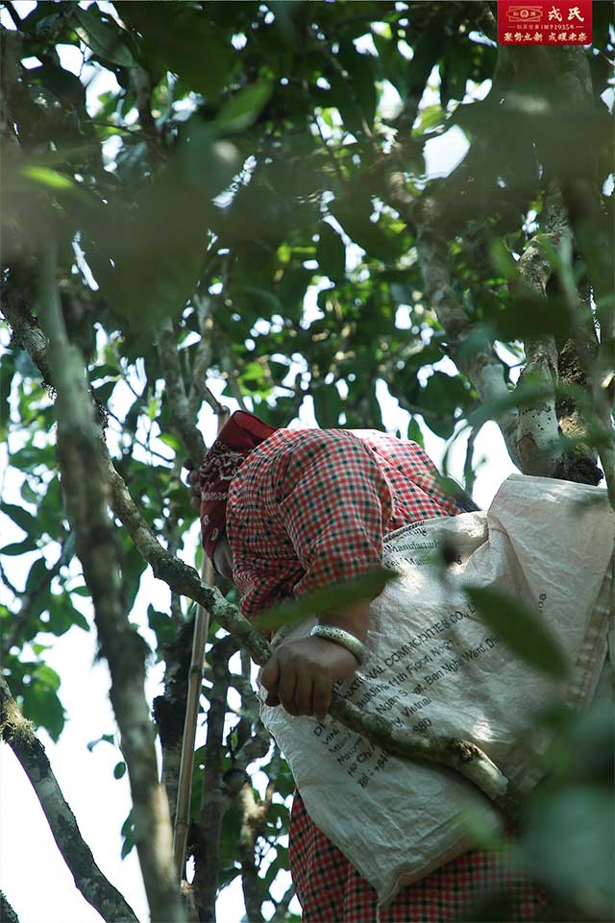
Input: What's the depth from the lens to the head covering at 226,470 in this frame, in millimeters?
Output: Approximately 3039 mm.
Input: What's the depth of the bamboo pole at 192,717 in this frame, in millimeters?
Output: Approximately 3300 mm.
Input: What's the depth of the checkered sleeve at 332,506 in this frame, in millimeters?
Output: Approximately 2527 mm.
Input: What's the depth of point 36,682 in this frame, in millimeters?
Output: Approximately 4300 mm.
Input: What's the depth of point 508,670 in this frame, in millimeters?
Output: Approximately 2467 mm.
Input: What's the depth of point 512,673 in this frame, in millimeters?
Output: Approximately 2463 mm.
